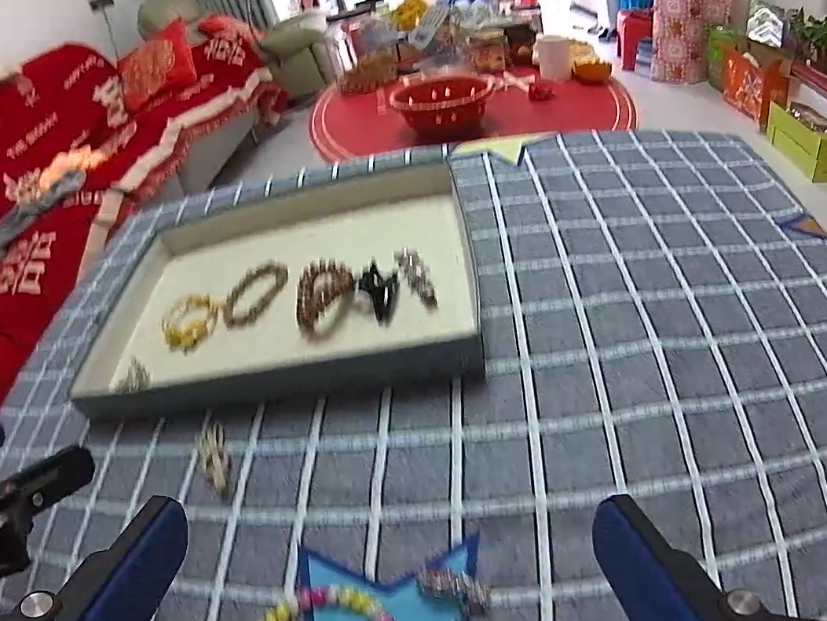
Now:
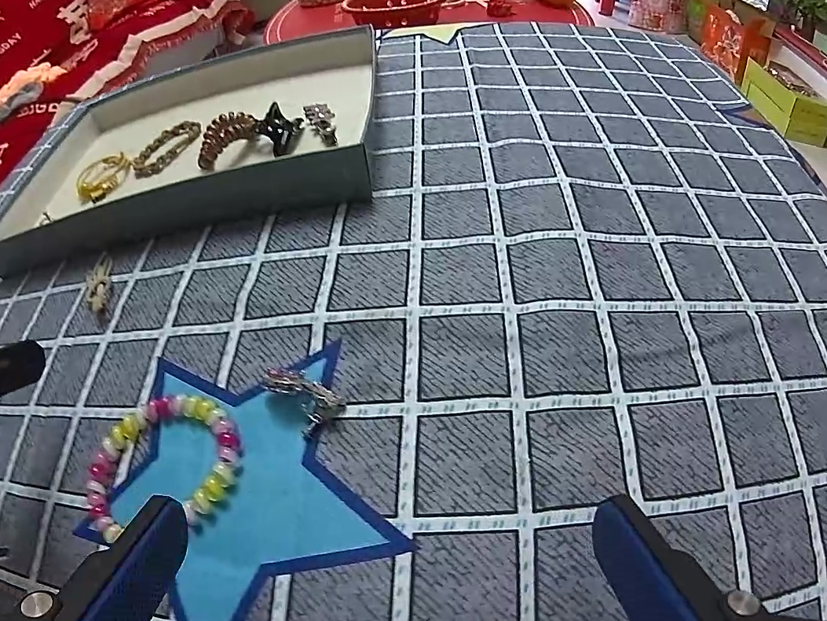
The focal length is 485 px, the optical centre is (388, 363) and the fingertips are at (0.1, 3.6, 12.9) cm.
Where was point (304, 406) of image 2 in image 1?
[455, 598]
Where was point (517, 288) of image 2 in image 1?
[627, 469]
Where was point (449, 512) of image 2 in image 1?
out of view
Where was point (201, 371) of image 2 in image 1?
[346, 561]
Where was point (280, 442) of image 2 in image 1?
out of view
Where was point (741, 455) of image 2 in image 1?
[804, 598]
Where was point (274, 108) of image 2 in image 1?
[372, 265]
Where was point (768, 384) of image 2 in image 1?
out of view
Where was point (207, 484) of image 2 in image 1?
out of view
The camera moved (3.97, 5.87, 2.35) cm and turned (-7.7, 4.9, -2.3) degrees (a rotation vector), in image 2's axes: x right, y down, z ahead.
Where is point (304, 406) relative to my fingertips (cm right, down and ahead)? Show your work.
Match in image 1: (455, 598)
Lens distortion: too large to triangulate
Depth by eye ~ 18.3 cm
Right of the camera = (x - centre x) * depth / focal length = (304 - 388) * 18.3 / 485 = -3.2 cm
Down from the camera = (y - centre y) * depth / focal length = (406 - 363) * 18.3 / 485 = 1.6 cm
From the fingertips = (right, down, depth) - fingertips = (-3.2, 1.6, 18.3) - (0.1, 3.6, 12.9) = (-3.3, -2.0, 5.4) cm
If I closed now, would that point be between the fingertips? no
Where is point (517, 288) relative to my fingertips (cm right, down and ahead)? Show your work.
Match in image 1: (627, 469)
Lens distortion: too large to triangulate
Depth by eye ~ 20.1 cm
Right of the camera ~ 5.6 cm
Down from the camera ~ -3.2 cm
From the fingertips = (right, down, depth) - fingertips = (5.6, -3.2, 20.1) - (0.1, 3.6, 12.9) = (5.5, -6.8, 7.2) cm
If I closed now, would that point be between the fingertips? no
